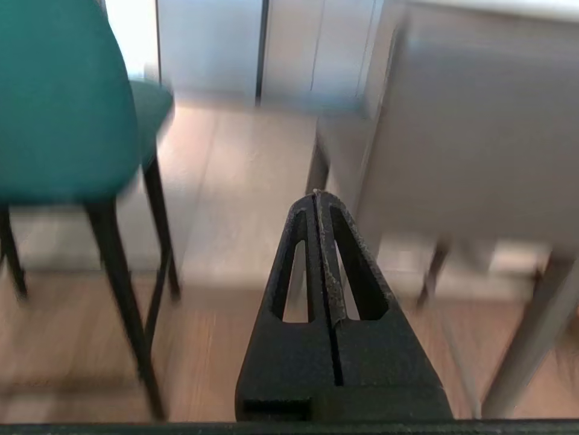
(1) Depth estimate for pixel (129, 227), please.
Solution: Pixel (129, 227) sits about 52in away.
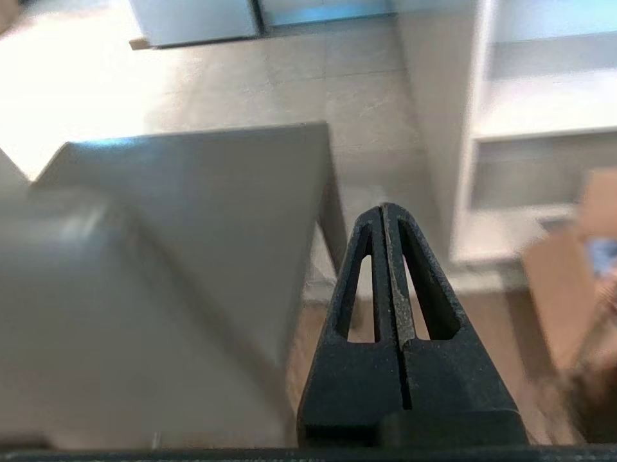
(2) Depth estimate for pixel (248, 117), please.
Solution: Pixel (248, 117) sits about 68in away.
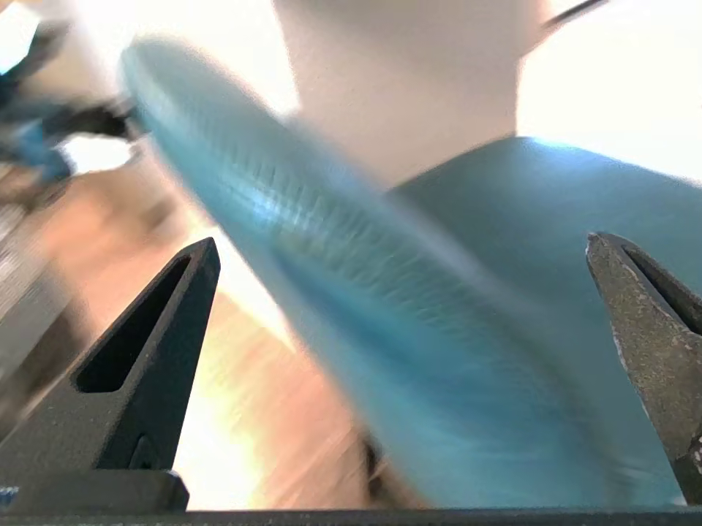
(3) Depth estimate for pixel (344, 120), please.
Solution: Pixel (344, 120) sits about 30in away.
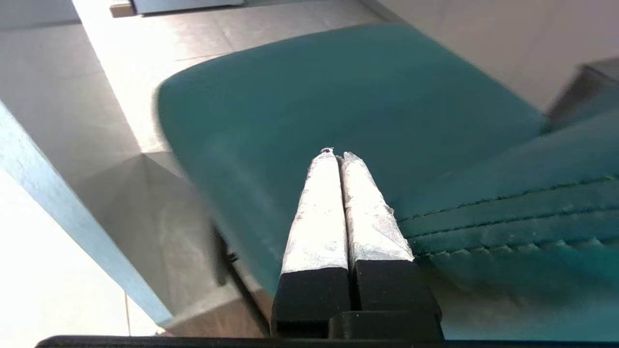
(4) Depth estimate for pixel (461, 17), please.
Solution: Pixel (461, 17) sits about 53in away.
